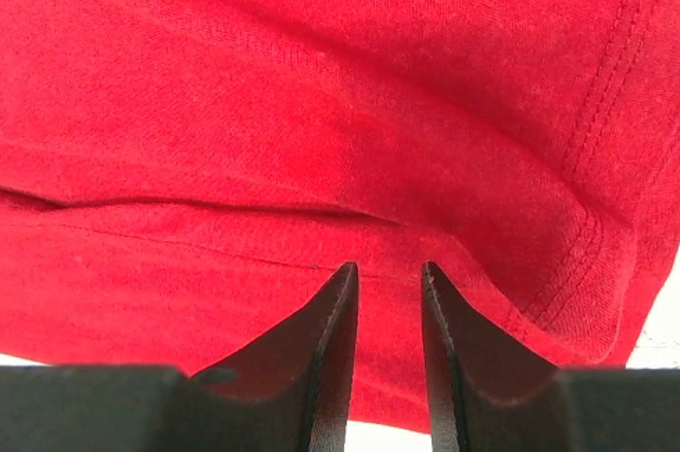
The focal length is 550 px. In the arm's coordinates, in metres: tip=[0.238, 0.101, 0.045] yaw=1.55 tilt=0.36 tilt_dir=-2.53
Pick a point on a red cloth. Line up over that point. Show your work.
Red cloth: at (236, 79)
Going straight down, the gripper lands at: (408, 216)
Error right in the picture ~ -0.054 m
Error up in the picture ~ 0.040 m
Picture right, in the arm's axes = (cos(yaw), sin(yaw)) = (cos(1.55), sin(1.55)) = (0.021, 1.000)
Picture up, in the arm's axes = (-sin(yaw), cos(yaw)) = (-1.000, 0.021)
Move = error right * picture right + error up * picture up = -0.054 * (0.021, 1.000) + 0.040 * (-1.000, 0.021) = (-0.041, -0.053) m
Goal = tip + move = (0.238, 0.101) + (-0.041, -0.053) = (0.197, 0.048) m
Length of the move = sqrt((-0.041)**2 + (-0.053)**2) = 0.067 m
Lined up before moving (within 0.02 m)? 0.067 >= 0.02, so no
